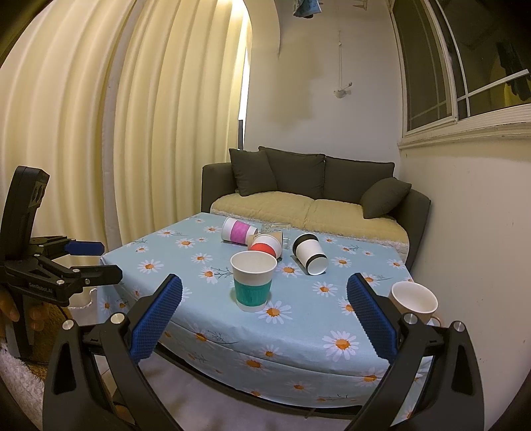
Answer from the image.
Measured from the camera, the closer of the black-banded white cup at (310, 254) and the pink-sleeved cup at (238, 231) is the black-banded white cup.
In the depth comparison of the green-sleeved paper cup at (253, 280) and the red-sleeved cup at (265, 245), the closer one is the green-sleeved paper cup.
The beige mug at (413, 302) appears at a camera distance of 10.3 inches.
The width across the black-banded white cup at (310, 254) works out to 2.5 inches.
